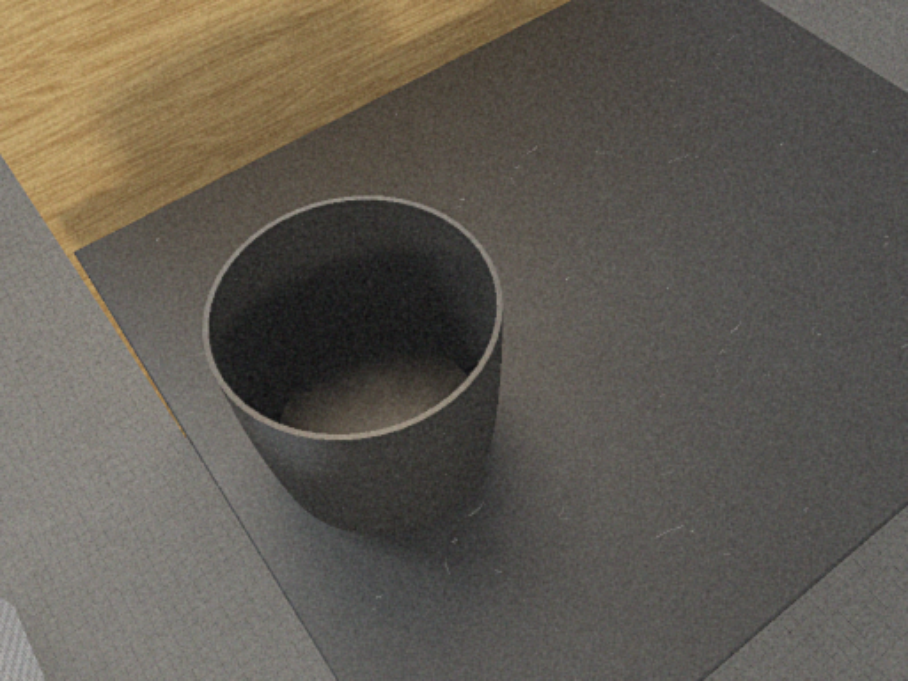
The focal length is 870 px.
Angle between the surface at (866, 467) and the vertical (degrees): 90
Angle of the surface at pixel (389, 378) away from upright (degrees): 90
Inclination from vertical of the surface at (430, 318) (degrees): 5
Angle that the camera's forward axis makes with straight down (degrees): 34
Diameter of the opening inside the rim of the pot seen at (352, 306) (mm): 216
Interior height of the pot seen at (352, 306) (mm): 194
